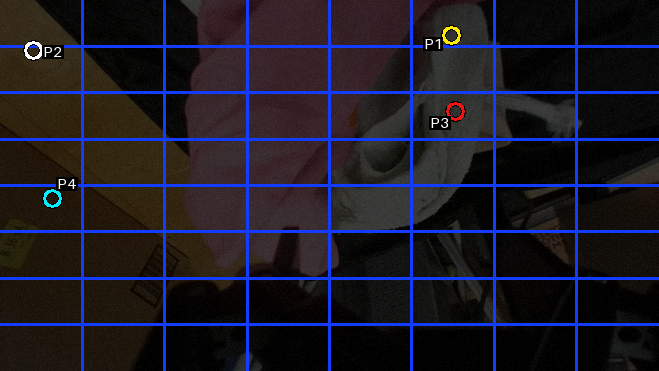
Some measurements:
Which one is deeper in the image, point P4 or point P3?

point P4

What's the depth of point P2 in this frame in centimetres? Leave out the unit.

36.2

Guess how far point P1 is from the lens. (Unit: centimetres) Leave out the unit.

26.4

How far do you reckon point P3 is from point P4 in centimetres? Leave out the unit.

43.0

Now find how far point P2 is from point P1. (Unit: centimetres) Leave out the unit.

38.3

